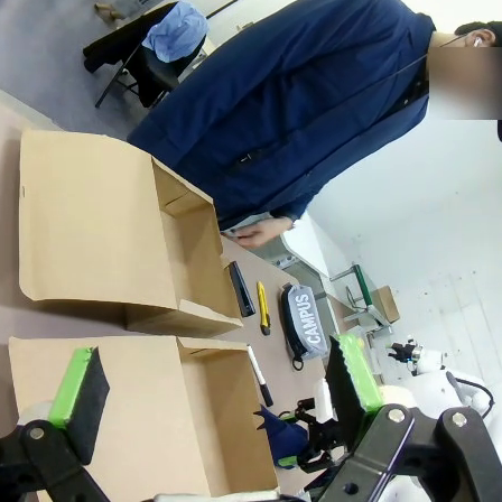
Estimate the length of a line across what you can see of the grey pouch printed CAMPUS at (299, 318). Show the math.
Physical span: about 21.0 cm
Opposite edges: (290, 284), (310, 358)
Span in the image = sqrt((310 - 290)^2 + (358 - 284)^2) = 77 px
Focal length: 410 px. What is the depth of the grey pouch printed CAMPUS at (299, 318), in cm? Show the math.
Distance from the camera = focal length * physical span / span in the image = 410 * 21.0 / 77 = 111.8 cm
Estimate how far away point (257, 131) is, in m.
0.784
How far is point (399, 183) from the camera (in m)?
3.188
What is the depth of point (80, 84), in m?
2.038
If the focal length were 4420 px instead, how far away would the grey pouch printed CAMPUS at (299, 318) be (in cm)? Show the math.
Distance from the camera = focal length * physical span / span in the image = 4420 * 21.0 / 77 = 1205.5 cm
